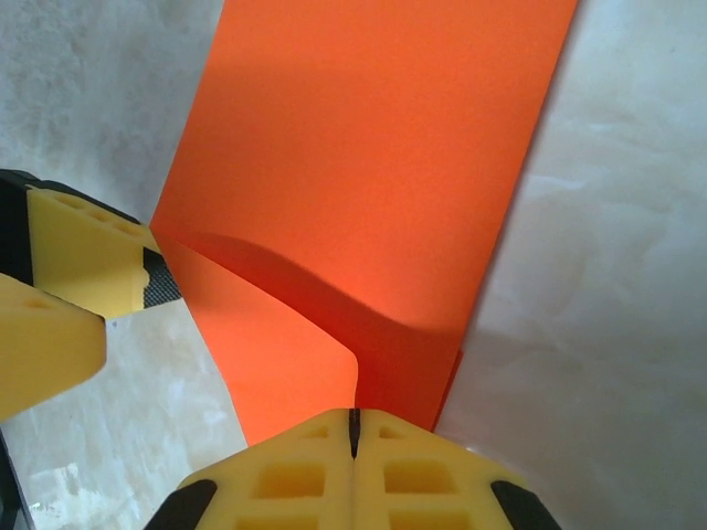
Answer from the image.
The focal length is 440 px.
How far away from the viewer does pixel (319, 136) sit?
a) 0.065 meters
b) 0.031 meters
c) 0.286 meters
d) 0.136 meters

d

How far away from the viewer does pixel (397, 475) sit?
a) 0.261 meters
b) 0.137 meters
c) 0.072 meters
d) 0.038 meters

c

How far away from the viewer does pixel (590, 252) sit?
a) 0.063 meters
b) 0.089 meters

b

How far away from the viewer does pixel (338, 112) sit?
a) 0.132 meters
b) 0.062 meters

a

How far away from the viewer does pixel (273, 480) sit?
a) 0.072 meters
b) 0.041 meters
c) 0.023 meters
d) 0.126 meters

a

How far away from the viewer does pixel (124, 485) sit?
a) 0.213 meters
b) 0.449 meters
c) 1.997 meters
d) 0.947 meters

a

